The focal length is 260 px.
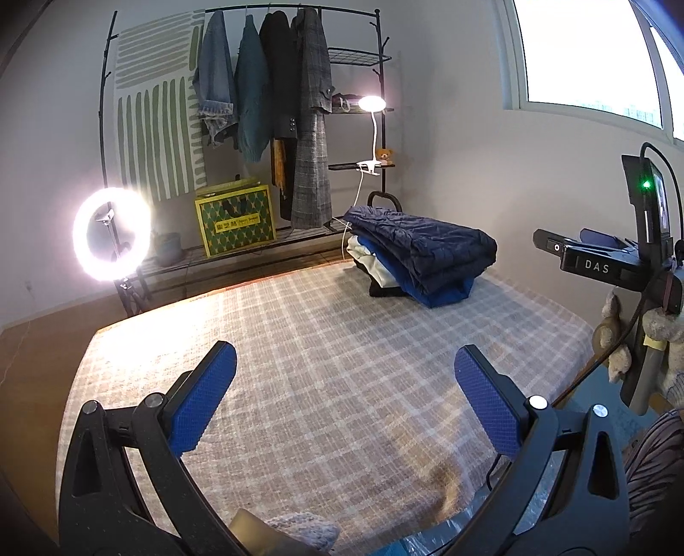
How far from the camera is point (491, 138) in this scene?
109.1 centimetres

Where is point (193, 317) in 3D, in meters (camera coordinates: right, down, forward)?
(-0.363, 0.113, 0.567)

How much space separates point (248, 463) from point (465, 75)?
5.741 feet

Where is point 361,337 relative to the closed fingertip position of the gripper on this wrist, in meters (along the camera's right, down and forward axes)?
(0.039, 0.091, 0.359)

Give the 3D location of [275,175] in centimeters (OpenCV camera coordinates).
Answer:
(-30.0, -43.7, 112.5)

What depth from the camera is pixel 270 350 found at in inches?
18.16

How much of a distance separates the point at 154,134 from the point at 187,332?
91.8cm

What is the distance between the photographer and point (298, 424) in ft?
1.05

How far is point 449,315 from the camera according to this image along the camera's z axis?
1.748ft

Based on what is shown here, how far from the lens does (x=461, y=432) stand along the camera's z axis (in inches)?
11.19

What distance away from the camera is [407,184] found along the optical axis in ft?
6.18

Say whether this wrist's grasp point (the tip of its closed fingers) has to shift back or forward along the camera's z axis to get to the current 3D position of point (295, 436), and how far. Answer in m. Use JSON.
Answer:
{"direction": "forward", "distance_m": 0.171}

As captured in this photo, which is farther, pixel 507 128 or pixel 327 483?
pixel 507 128

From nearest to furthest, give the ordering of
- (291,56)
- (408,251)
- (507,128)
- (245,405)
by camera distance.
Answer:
(245,405) < (408,251) < (291,56) < (507,128)

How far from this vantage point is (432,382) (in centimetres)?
37.7

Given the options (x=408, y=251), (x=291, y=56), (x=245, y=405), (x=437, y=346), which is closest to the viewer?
(x=245, y=405)

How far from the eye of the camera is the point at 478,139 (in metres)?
1.17

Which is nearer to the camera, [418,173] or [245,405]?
[245,405]

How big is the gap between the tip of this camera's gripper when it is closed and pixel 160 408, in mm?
91

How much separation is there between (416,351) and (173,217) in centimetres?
114.7

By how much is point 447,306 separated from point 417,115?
152.4 centimetres

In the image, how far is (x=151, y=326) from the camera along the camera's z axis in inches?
21.00

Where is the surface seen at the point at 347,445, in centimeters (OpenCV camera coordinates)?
(0.7, 22.6, 28.9)

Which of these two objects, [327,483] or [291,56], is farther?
[291,56]

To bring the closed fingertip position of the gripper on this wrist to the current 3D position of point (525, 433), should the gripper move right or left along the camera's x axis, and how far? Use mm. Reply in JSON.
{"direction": "right", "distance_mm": 58}

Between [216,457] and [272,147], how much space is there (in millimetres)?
1175

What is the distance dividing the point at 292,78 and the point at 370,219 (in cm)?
66.3
